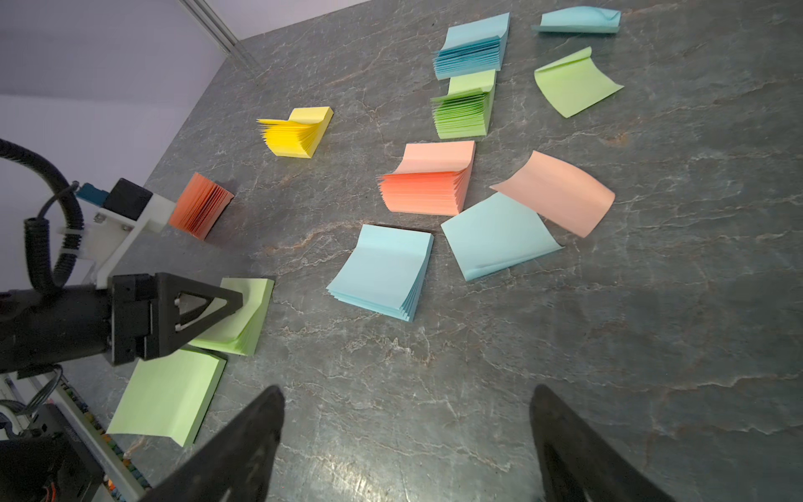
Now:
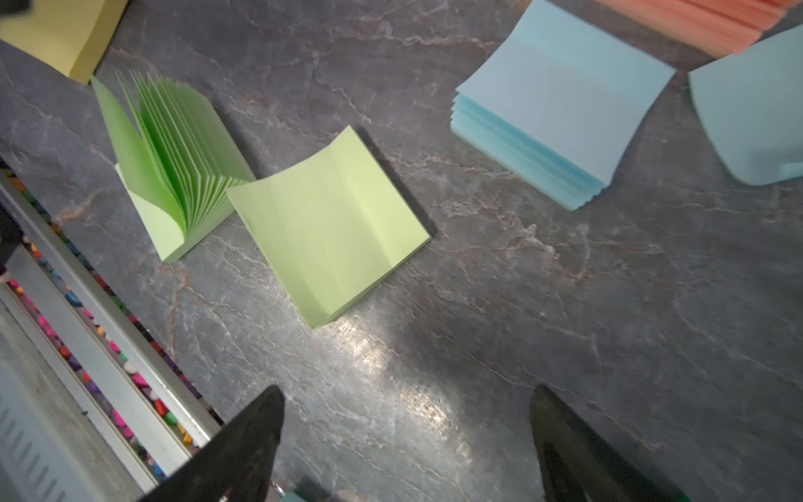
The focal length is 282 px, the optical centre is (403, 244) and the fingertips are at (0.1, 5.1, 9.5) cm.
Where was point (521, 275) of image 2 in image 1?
[396, 373]
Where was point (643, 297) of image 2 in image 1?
[465, 359]
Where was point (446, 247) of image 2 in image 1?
[352, 373]
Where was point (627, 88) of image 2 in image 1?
[413, 249]
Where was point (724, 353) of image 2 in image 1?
[520, 376]
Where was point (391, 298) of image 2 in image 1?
[328, 422]
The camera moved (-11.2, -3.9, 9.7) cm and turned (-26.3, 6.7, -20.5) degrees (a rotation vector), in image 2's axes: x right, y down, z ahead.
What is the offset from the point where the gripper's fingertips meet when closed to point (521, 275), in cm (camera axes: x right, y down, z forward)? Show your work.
In image 1: (396, 373)
Lens distortion: small
With the camera's turn undone = (396, 373) rotated by (26.3, -6.7, 20.5) degrees = (345, 223)
Parallax in x = 345 − 521 = -176 px
Pixels from centre = 345 − 403 = -58 px
Depth = (focal length × move right − pixels from centre × move ahead) / parallax = (282 × (-11.2) − (-58) × 9.7) / (-176) = (-3158.4 − (-562.6)) / (-176) = -2595.8 / (-176) = 14.7 cm
Right of the camera = (x − centre x) × depth / focal length = (521 − 403) × 14.7 / 282 = 6.2 cm
Down from the camera = (y − centre y) × depth / focal length = (275 − 244) × 14.7 / 282 = 1.6 cm
From the fingertips = (right, down, depth) − fingertips = (6.2, 1.6, 14.7) − (0.1, 5.1, 9.5) = (6.1, -3.5, 5.2) cm
Would closing now pinch that exact spot? no
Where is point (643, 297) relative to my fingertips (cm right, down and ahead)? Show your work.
In image 1: (465, 359)
Lens distortion: small
With the camera's turn undone = (465, 359) rotated by (26.3, -6.7, 20.5) degrees = (410, 233)
Parallax in x = 410 − 643 = -233 px
Pixels from centre = 410 − 403 = 7 px
Depth = (focal length × move right − pixels from centre × move ahead) / parallax = (282 × (-11.2) − 7 × 9.7) / (-233) = (-3158.4 − 67.9) / (-233) = -3226.3 / (-233) = 13.8 cm
Right of the camera = (x − centre x) × depth / focal length = (643 − 403) × 13.8 / 282 = 11.7 cm
Down from the camera = (y − centre y) × depth / focal length = (297 − 244) × 13.8 / 282 = 2.6 cm
From the fingertips = (right, down, depth) − fingertips = (11.7, 2.6, 13.8) − (0.1, 5.1, 9.5) = (11.6, -2.5, 4.3) cm
Would closing now pinch that exact spot? no
